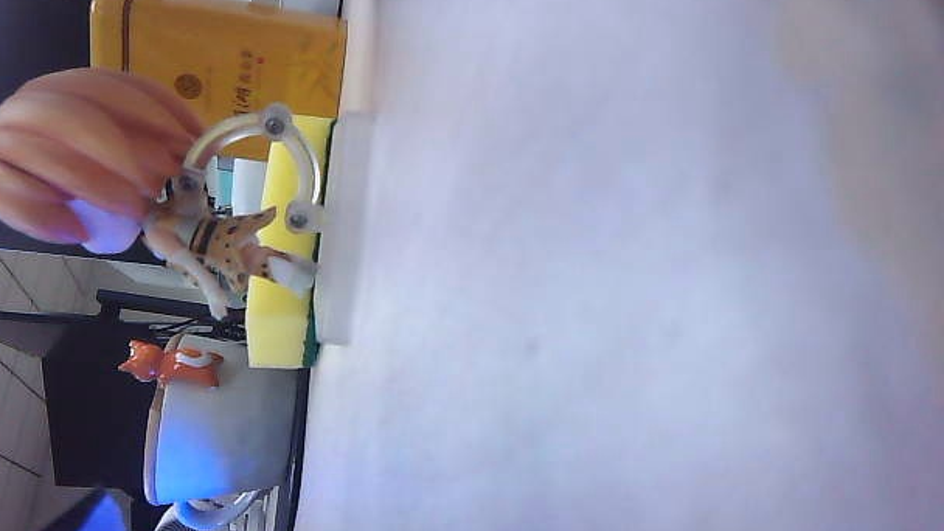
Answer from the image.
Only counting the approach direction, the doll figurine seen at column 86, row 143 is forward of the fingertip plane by 8.7 cm.
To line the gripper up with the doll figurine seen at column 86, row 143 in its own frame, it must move 1.1 cm up.
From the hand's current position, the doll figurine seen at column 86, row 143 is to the left.
